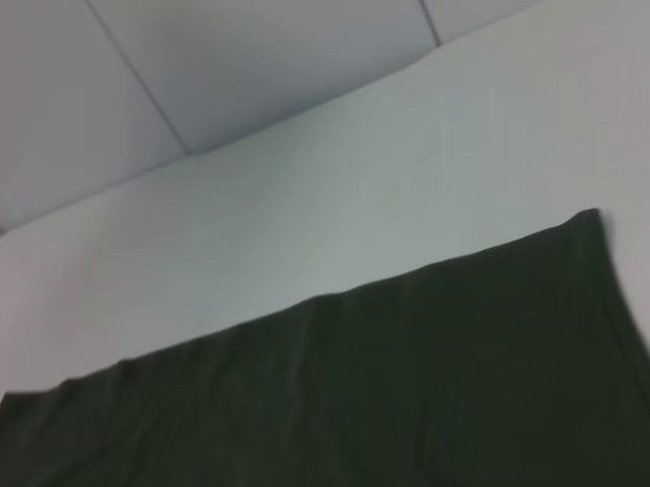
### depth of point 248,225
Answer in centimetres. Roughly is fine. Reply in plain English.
The estimated depth of point 248,225 from the camera is 68 centimetres.

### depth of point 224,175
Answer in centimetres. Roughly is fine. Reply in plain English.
The estimated depth of point 224,175 from the camera is 83 centimetres.

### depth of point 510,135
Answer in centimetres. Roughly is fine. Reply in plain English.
The estimated depth of point 510,135 from the camera is 57 centimetres.

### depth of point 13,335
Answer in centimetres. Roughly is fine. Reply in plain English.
The estimated depth of point 13,335 from the camera is 74 centimetres.

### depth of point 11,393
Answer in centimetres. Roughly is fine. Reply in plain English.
The estimated depth of point 11,393 from the camera is 58 centimetres.

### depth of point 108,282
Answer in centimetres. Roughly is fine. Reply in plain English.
The estimated depth of point 108,282 from the camera is 73 centimetres.

